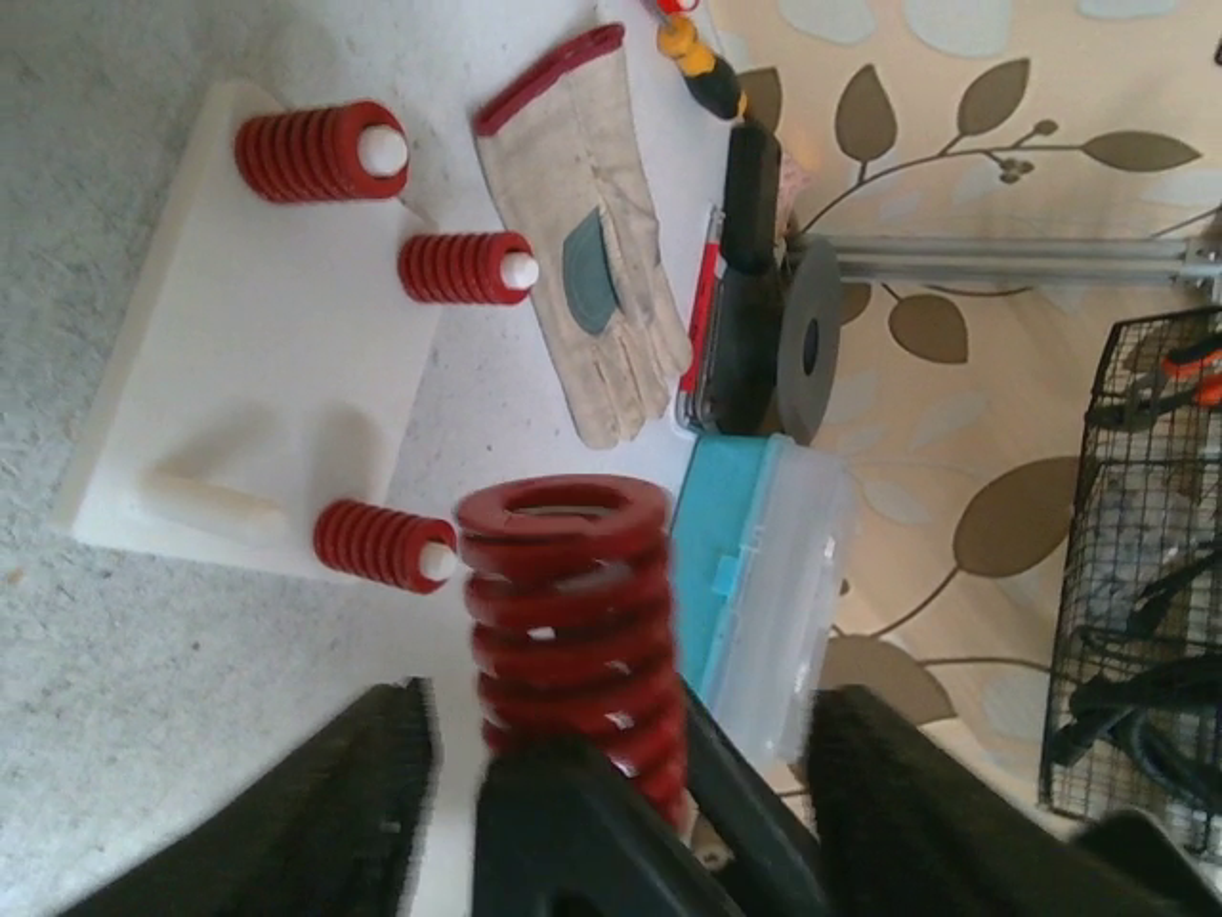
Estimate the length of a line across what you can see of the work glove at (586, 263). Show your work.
Real span: about 23.7 cm
Endpoints: (544, 60), (624, 439)
Span in the image = sqrt((624 - 544)^2 + (439 - 60)^2) = 387 px
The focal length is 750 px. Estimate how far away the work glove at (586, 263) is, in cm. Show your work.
Distance = focal length * real span / span in the image = 750 * 23.7 / 387 = 45.9 cm
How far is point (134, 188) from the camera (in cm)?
23.6
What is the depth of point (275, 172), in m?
0.24
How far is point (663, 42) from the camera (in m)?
0.51
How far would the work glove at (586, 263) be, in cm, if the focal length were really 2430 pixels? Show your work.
Distance = focal length * real span / span in the image = 2430 * 23.7 / 387 = 148.8 cm
